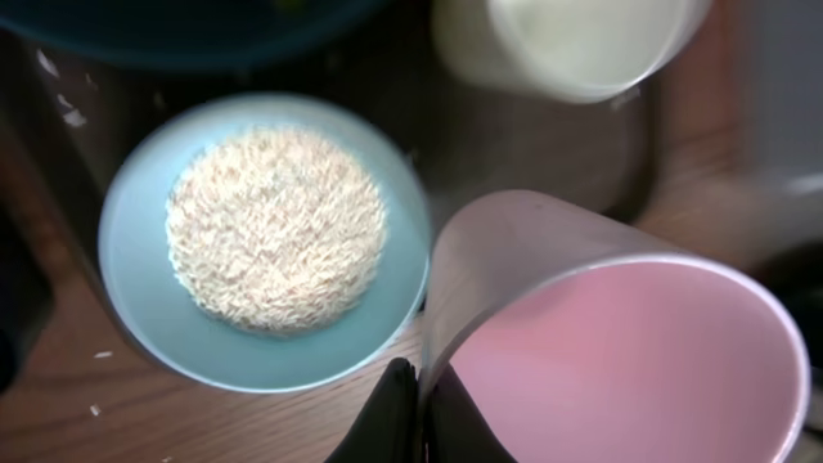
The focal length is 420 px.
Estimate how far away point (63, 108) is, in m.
0.16
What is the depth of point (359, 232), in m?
0.20
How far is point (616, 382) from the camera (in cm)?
12.8
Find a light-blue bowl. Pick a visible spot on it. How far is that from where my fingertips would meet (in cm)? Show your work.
Where the fingertips would meet: pixel (410, 380), depth ≈ 9.5 cm
Light-blue bowl: pixel (241, 360), depth ≈ 18.1 cm
Ahead = object depth - fingertip depth = 18.1 - 9.5 = 8.6 cm
Right of the fingertips ≈ -7.5 cm
Down from the fingertips ≈ 2.2 cm
Total distance = √(ahead² + right² + down²) = √(8.6² + (-7.5)² + 2.2²) = 11.6 cm
